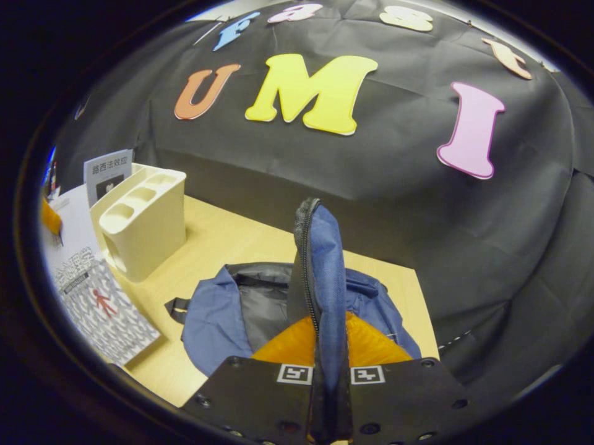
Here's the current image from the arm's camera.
How far away does pixel <332, 170> sit from the point where this was shot?
0.507 metres

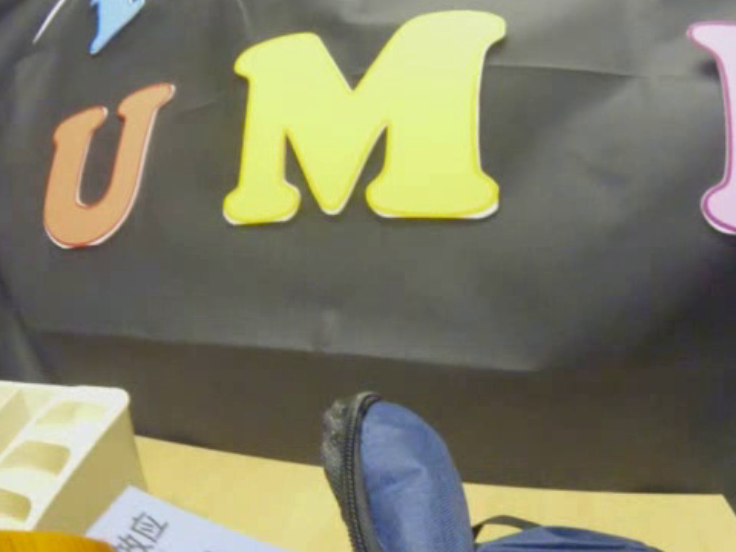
How far away does pixel <607, 293> sit from the point where this was shot?
0.473 metres

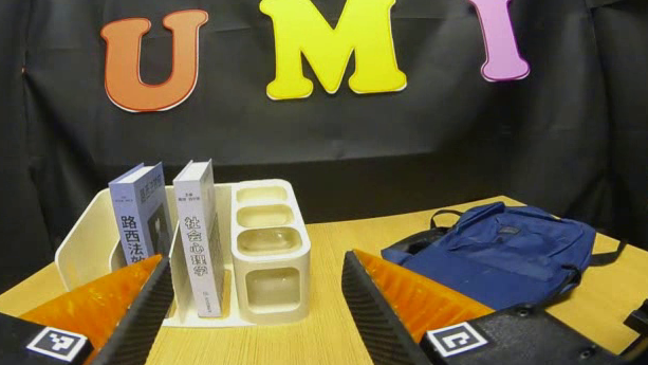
How far away does pixel <41, 326> sit from the point where this was shot?
0.063 metres

